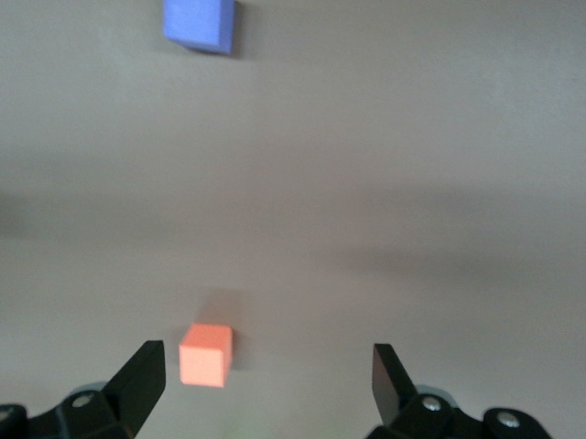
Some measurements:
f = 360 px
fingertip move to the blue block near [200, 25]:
left by 8.7 cm, then up by 24.0 cm, then forward by 23.5 cm
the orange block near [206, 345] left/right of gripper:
left
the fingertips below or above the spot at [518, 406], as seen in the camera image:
above
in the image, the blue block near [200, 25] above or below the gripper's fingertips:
above
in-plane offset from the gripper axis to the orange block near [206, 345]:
left by 11.2 cm, then down by 15.5 cm
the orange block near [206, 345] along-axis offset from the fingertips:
32.3 cm
